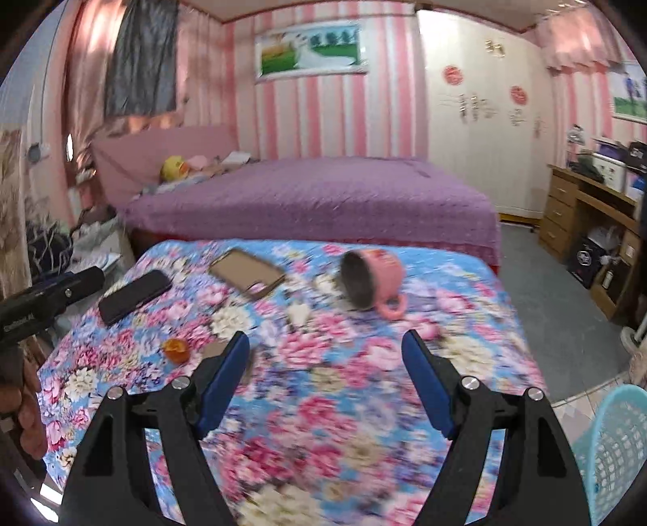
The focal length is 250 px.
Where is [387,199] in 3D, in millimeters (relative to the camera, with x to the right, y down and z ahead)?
(248, -256, 920)

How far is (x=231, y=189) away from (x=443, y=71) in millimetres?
2075

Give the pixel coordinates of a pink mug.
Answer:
(372, 281)

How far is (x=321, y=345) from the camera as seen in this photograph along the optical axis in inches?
10.65

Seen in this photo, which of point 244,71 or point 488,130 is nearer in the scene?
point 488,130

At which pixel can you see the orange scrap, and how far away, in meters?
(176,350), 0.236 meters

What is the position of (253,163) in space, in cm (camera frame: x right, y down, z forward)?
(-74.5, -109.0, 241.8)

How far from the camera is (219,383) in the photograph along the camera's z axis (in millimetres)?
80

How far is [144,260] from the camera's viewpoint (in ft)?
1.52

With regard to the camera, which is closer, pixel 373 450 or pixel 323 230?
pixel 373 450

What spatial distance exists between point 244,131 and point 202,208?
6.994 feet

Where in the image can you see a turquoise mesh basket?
(615,445)

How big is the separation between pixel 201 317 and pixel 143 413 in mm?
285

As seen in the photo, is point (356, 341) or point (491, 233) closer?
point (356, 341)

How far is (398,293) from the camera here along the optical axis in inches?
12.79

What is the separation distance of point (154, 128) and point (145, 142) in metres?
0.20

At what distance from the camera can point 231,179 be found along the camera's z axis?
1.51 meters

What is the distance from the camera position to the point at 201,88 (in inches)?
78.29

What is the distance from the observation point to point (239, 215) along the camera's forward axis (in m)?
1.03

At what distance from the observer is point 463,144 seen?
181.7cm
